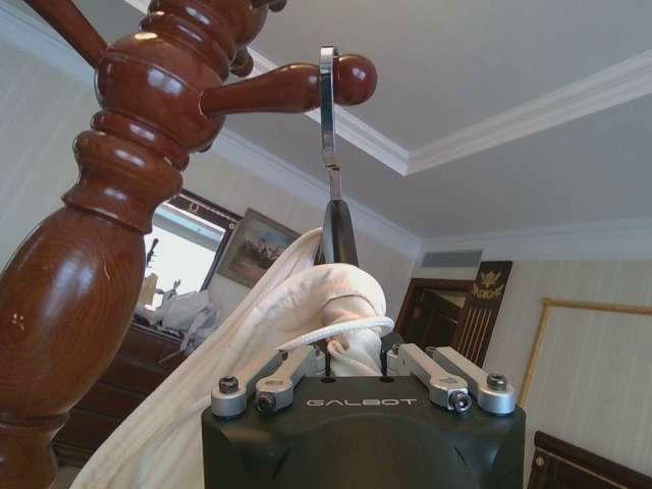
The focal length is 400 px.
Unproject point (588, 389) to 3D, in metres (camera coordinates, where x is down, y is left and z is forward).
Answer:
(0.757, -1.409, 2.159)

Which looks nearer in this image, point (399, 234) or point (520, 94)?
point (520, 94)

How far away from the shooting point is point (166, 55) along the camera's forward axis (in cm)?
25.8

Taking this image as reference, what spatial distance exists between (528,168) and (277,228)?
198.9 centimetres

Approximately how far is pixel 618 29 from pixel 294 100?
1.733 m

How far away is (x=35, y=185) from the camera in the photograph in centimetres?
272.9

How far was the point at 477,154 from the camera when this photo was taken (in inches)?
89.49

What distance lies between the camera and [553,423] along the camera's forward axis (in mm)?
2237

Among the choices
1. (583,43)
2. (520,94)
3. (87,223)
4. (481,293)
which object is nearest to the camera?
(87,223)

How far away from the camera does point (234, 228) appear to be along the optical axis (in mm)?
3264

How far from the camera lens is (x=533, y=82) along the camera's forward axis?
1789 mm

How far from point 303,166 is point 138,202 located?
3.231 m

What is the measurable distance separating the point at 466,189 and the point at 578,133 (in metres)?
0.949

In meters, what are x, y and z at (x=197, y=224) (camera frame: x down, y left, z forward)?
(-0.199, 1.024, 3.138)

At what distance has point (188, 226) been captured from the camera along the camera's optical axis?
10.210ft

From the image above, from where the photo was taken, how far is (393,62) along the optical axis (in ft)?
6.561

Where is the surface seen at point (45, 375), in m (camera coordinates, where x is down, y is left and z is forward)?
(0.073, 0.165, 0.232)

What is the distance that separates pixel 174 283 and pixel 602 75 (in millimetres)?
2870

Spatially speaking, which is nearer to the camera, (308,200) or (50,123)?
(50,123)

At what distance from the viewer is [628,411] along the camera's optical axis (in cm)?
197.0

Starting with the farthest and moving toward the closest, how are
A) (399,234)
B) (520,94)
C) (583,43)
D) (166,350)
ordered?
(399,234) → (166,350) → (520,94) → (583,43)

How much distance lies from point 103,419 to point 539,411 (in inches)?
102.94

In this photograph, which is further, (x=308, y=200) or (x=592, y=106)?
(x=308, y=200)
